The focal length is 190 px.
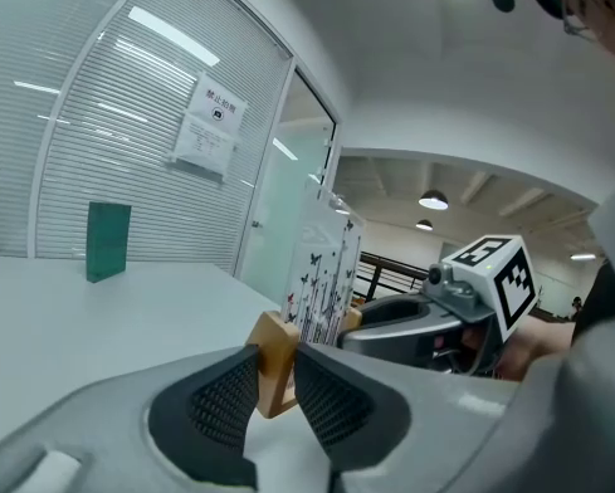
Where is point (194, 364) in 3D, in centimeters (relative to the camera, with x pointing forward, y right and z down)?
(7.1, -5.3, 5.7)

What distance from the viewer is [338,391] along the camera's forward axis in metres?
0.071

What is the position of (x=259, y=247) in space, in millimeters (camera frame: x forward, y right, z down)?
(1658, -427, 4)

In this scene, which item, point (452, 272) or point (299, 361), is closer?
point (299, 361)

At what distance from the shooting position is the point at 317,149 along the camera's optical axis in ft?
6.512

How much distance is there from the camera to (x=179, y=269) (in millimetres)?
747

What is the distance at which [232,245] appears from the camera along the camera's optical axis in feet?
3.904

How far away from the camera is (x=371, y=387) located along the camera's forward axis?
63mm

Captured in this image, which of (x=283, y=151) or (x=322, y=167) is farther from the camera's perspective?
(x=322, y=167)

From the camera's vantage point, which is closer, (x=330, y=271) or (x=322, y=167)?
(x=330, y=271)

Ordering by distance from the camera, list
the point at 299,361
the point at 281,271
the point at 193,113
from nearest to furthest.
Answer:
1. the point at 299,361
2. the point at 193,113
3. the point at 281,271

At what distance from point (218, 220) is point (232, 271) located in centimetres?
37.9

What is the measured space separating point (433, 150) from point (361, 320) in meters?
2.240

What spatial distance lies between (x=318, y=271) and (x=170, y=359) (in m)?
0.388

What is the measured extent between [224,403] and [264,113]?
146.9 cm

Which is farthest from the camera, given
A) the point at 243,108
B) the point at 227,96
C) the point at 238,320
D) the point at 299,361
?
the point at 243,108

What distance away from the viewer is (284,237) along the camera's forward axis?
6.295 ft

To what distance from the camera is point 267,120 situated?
1.166 metres

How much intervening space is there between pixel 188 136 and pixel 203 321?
86.8cm

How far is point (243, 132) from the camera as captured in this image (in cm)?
103.6

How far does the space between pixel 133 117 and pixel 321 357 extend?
41.37 inches

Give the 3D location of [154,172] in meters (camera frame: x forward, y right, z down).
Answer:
(0.674, -0.692, -0.350)

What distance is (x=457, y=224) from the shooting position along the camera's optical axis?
15.014 feet
